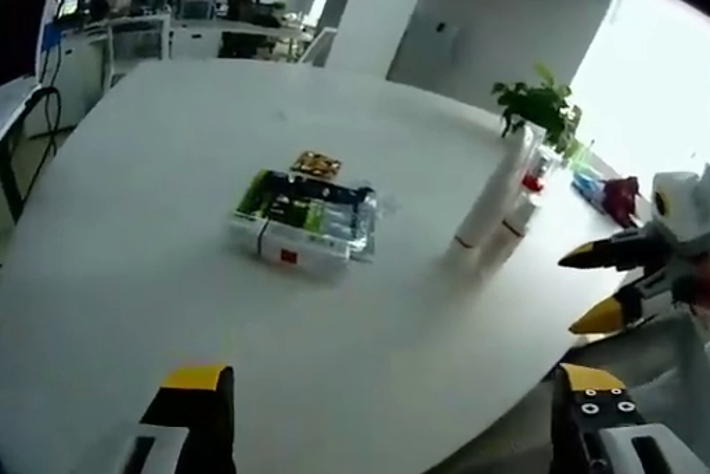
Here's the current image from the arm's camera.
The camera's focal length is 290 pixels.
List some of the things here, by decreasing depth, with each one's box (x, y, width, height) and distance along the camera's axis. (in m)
white chair: [298, 26, 40, 41]; 1.669 m
dark red object: [602, 176, 36, 53]; 0.943 m
green potted plant: [493, 64, 88, 95]; 0.875 m
clear plastic box: [230, 170, 146, 104]; 0.312 m
white cylindrical bottle: [477, 188, 61, 82]; 0.307 m
white cylindrical bottle: [454, 123, 91, 126]; 0.285 m

